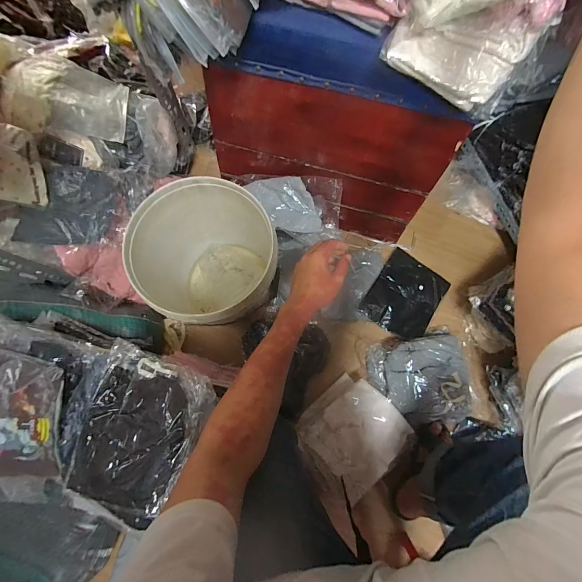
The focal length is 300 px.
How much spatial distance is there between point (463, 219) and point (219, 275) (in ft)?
2.652

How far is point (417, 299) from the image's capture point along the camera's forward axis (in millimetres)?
921

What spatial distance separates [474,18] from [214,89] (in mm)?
510

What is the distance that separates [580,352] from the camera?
0.609 feet

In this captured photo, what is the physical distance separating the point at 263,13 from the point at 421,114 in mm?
350

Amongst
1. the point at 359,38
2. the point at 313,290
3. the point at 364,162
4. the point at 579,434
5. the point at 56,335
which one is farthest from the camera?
the point at 364,162

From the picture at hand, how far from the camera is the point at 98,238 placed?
721 millimetres

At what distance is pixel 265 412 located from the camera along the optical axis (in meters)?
0.408

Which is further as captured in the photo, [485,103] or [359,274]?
[359,274]

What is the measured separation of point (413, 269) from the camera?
3.142 ft

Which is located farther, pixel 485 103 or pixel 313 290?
pixel 485 103

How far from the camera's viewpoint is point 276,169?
0.869 meters

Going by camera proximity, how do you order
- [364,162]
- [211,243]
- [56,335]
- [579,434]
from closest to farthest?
[579,434] < [56,335] < [364,162] < [211,243]

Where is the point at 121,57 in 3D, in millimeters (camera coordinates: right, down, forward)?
(-551, -758, 966)

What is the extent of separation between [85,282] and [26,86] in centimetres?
48.2

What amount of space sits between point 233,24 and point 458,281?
0.886m

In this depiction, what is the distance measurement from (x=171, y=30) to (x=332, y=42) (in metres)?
0.275

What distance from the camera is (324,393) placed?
2.793 feet

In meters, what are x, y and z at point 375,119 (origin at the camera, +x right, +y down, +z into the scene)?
(0.185, -0.378, 0.657)

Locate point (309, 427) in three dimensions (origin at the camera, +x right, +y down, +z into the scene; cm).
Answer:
(4.7, 34.5, 75.5)

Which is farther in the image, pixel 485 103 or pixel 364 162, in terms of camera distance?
pixel 364 162

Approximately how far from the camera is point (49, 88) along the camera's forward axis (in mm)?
716

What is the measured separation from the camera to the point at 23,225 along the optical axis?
740 mm
